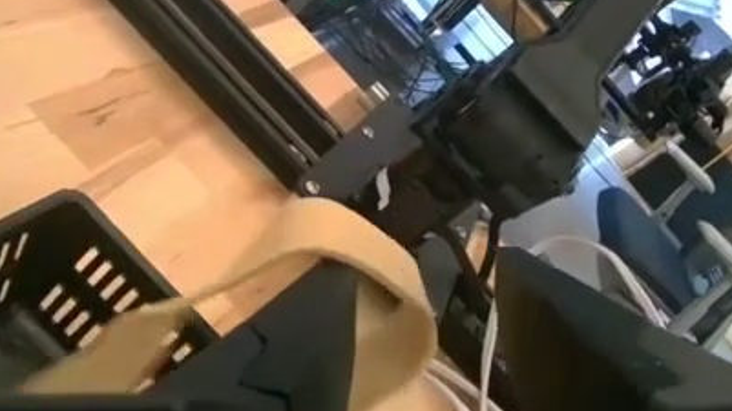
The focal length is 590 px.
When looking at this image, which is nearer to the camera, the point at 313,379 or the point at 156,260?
the point at 313,379

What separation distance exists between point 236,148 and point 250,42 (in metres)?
0.095

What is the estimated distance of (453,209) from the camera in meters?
0.361

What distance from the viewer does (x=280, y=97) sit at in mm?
418

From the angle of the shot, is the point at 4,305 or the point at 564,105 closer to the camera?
the point at 4,305

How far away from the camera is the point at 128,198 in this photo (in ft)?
0.973

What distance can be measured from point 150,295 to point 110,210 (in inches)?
3.46

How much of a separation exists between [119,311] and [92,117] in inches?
5.24

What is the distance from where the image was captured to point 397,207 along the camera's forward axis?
369 mm

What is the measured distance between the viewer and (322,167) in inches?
14.93

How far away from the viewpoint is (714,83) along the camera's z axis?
60.12 inches

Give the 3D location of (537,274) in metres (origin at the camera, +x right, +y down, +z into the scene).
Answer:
(0.027, 0.011, 0.092)

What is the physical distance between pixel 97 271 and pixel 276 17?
35.4 centimetres

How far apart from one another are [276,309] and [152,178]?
25.6cm

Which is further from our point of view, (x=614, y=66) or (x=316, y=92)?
(x=316, y=92)

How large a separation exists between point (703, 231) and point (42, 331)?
1.942 metres

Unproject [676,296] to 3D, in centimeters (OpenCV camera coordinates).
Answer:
(106.9, 31.3, 202.8)

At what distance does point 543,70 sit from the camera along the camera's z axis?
0.321 meters

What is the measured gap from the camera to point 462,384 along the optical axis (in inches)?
14.92

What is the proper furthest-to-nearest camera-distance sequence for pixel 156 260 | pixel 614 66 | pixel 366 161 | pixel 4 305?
pixel 366 161, pixel 614 66, pixel 156 260, pixel 4 305

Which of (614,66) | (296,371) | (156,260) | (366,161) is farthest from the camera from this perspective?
(366,161)

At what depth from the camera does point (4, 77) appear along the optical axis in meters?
0.285

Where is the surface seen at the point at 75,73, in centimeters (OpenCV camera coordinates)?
(-15.7, -7.1, 31.7)
